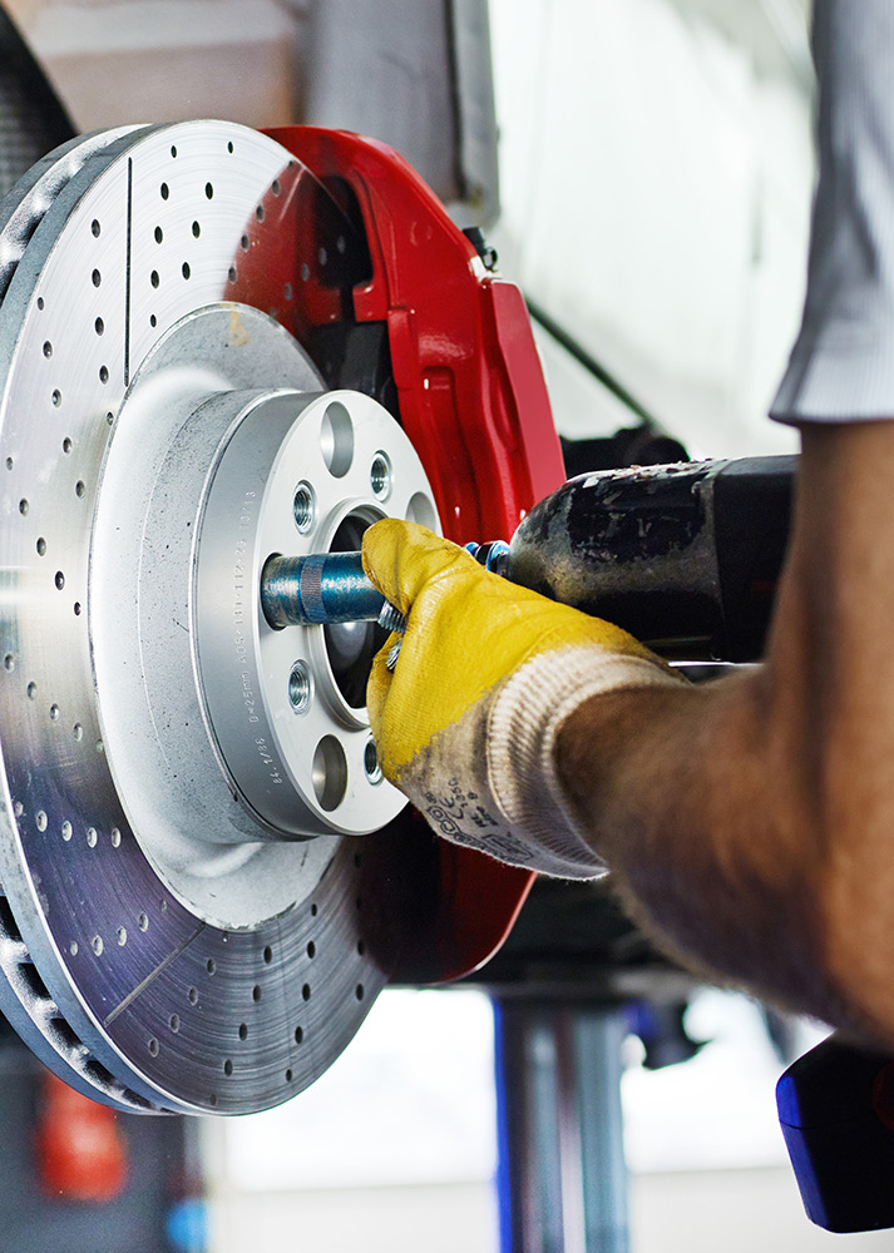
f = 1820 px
Input: Do you know how wide the yellow work glove at pixel (x=487, y=698) is? Roughly is fine.
Output: 12 cm
Input: How far is the glove cuff at pixel (x=536, y=746) from me, looking through this camera? Roughly is fine.
Output: 55 cm
Input: I'd like the distance from the camera to the yellow work glove at pixel (x=487, y=698). Roughly is fine.
Output: 57 cm
